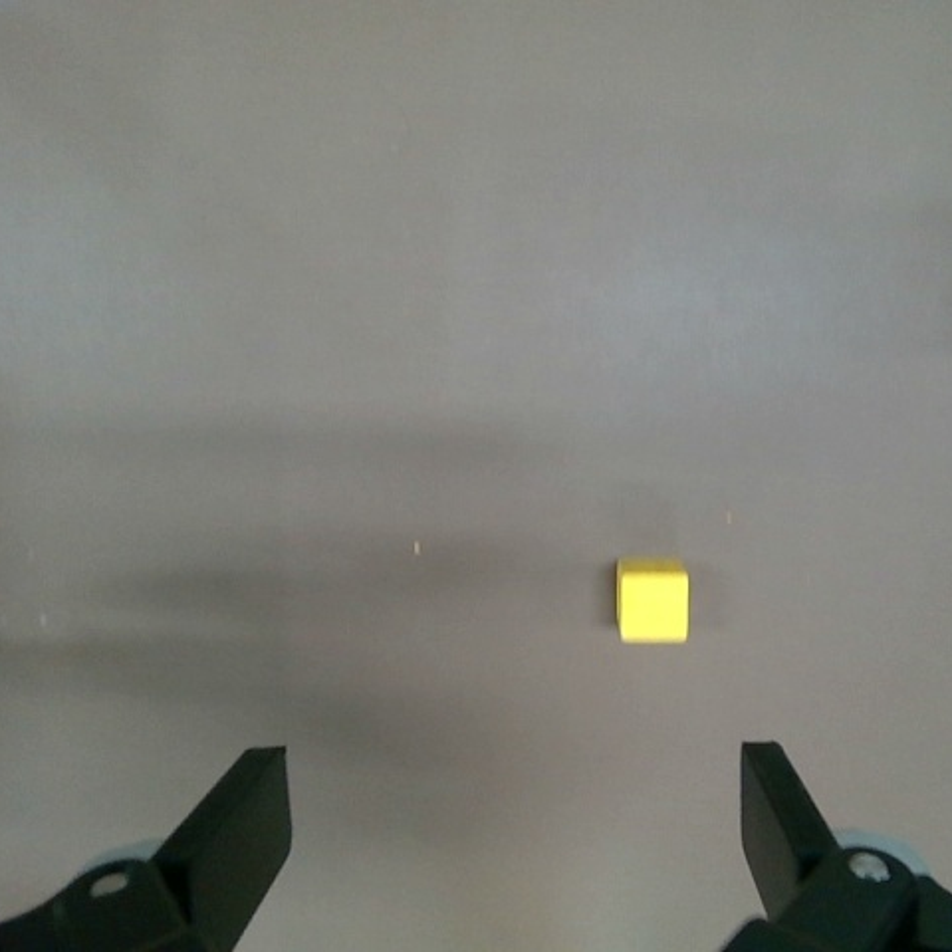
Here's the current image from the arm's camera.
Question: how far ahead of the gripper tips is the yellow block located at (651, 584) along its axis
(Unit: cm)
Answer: 39.6 cm

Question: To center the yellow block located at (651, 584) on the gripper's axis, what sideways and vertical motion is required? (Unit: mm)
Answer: right: 77 mm, down: 64 mm

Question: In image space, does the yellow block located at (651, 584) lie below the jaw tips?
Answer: no

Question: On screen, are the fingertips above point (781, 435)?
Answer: no

